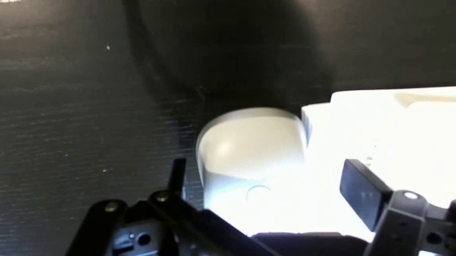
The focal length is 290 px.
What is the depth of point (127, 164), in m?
0.178
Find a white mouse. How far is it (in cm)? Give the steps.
Pixel: (251, 141)
Edges: (200, 177), (304, 164)
Apparent span = sqrt((304 - 200)^2 + (177 - 164)^2) = 105 px
Actual span: about 5.4 cm
Depth = focal length * actual span / apparent span = 290 * 5.4 / 105 = 14.9 cm
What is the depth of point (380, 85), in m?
0.159
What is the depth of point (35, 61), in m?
0.152
